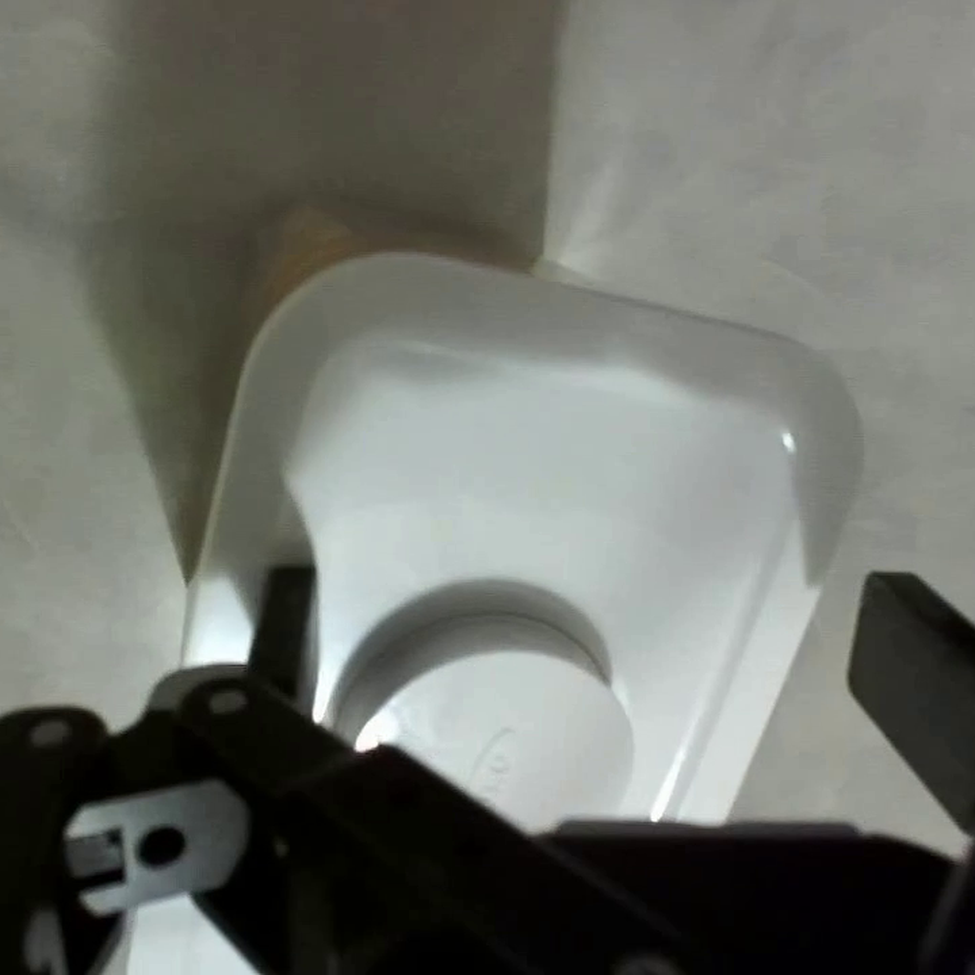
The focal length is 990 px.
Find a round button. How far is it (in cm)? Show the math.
Location: (484, 695)
Endpoints: (382, 652), (629, 772)
Apparent size = sqrt((629 - 382)^2 + (772 - 652)^2) = 275 px
True size ≈ 4.9 cm
Depth = focal length * true size / apparent size = 990 * 4.9 / 275 = 17.6 cm
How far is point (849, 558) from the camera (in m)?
0.37
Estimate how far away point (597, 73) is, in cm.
29.4
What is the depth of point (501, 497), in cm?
15.7
